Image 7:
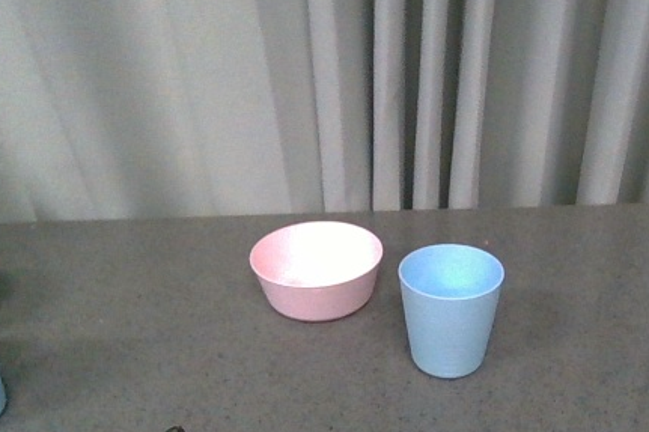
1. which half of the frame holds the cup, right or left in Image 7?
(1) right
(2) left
(1)
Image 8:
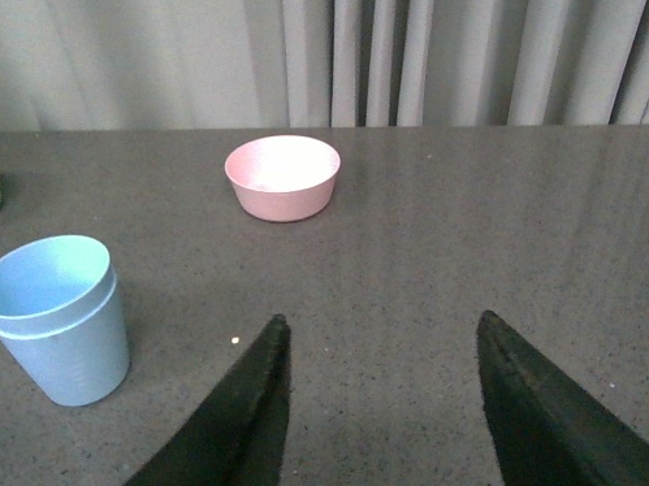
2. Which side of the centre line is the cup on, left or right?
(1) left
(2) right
(1)
